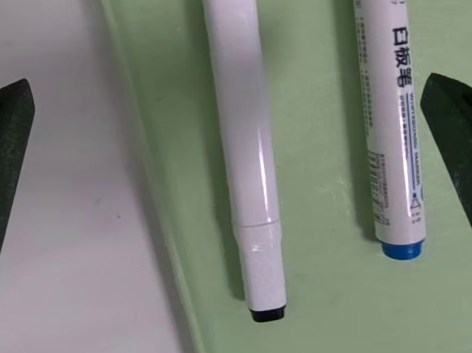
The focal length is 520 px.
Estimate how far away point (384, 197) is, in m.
0.173
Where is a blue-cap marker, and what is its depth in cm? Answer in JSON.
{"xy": [388, 86], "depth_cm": 16.4}
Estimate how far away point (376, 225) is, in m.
0.180
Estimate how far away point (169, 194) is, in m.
0.182
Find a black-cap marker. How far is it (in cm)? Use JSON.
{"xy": [238, 142], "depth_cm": 16.6}
